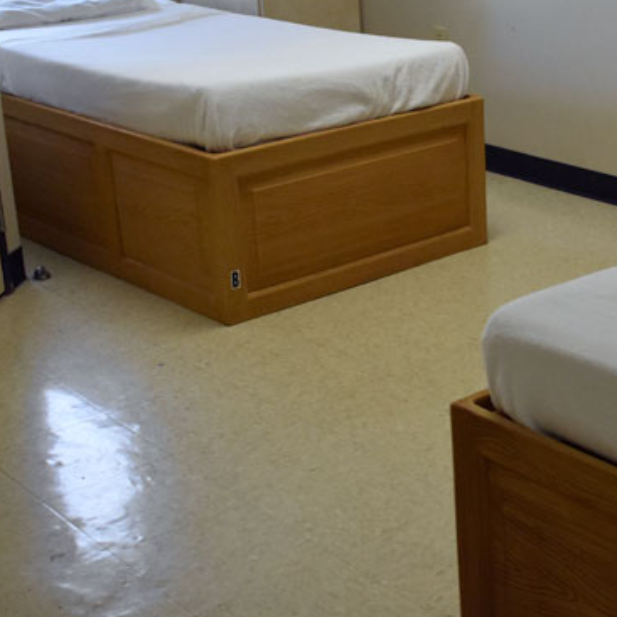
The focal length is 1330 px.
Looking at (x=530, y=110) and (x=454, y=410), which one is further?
(x=530, y=110)

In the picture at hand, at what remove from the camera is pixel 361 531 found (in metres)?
2.43

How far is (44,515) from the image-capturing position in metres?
2.57

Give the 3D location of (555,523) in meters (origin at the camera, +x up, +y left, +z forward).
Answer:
(-0.29, -0.33, 1.82)

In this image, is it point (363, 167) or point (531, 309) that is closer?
point (531, 309)

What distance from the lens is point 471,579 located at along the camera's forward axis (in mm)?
1988

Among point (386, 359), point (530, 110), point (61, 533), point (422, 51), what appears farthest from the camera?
point (530, 110)

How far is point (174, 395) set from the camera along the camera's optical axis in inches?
120

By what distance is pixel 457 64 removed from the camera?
3.81 metres

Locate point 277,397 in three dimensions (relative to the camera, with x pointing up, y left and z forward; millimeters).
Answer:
(-200, 71, 3011)

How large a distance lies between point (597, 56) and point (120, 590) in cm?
257

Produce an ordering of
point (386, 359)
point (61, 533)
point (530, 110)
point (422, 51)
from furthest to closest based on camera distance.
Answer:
1. point (530, 110)
2. point (422, 51)
3. point (386, 359)
4. point (61, 533)

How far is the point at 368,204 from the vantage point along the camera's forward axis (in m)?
3.67

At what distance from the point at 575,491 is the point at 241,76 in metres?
2.02

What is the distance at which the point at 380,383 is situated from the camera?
9.99ft

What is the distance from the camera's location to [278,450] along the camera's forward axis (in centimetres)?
276

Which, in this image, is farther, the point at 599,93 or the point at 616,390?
the point at 599,93

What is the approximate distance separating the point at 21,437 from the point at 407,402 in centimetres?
85

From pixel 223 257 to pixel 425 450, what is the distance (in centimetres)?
93

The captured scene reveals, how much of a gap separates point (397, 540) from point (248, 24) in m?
2.51

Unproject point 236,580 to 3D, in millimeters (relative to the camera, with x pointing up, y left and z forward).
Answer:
(-471, 124, 2305)

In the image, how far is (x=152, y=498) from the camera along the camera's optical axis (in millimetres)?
2598

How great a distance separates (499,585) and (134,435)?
1132mm
